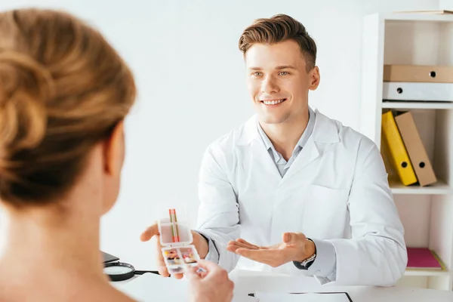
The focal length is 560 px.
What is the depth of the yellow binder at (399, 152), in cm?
251.6
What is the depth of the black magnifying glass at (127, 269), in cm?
161.7
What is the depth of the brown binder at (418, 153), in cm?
252.1
